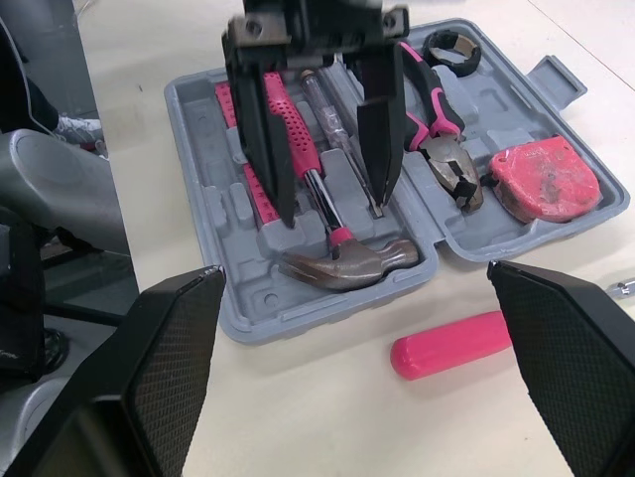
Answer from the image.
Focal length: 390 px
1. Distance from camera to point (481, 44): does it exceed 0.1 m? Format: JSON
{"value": true}
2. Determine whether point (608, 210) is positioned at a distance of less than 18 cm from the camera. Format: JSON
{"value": false}
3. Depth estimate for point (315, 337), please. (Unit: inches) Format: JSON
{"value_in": 8.2}
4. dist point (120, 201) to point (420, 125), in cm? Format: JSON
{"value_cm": 20.0}
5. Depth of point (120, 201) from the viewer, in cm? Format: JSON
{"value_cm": 25.0}
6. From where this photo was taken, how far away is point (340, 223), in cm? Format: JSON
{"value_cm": 22.4}
